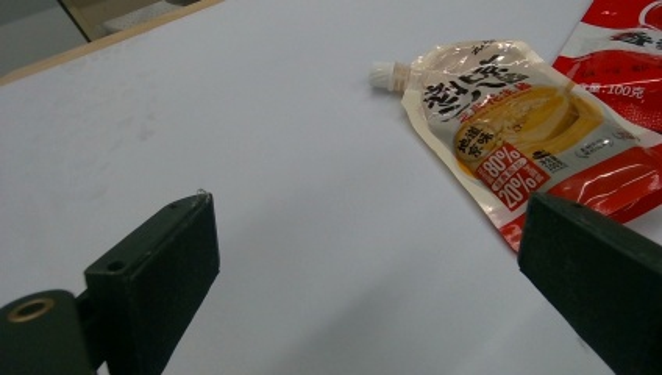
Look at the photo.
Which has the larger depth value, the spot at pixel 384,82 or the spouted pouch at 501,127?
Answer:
The spot at pixel 384,82 is more distant.
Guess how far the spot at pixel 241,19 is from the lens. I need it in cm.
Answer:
Around 35.3 cm.
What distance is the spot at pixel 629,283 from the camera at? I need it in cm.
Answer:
Roughly 6.2 cm.
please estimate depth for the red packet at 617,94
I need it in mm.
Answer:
That's 189 mm.
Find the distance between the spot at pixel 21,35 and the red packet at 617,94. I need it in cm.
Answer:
Roughly 146.5 cm.
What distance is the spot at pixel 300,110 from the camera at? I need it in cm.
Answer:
About 24.6 cm.
